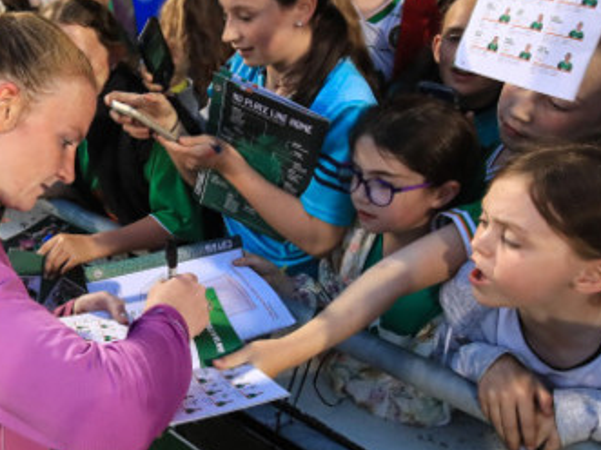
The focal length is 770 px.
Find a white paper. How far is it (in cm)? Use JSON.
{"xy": [204, 380], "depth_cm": 93.9}
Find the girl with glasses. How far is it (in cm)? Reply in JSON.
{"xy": [391, 220], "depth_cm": 112.3}
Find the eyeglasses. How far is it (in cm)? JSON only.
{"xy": [378, 187], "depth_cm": 111.6}
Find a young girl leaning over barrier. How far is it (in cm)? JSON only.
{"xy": [451, 245], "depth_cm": 103.2}
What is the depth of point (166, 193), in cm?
145.7
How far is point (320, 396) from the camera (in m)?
1.03
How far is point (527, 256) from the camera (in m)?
0.87
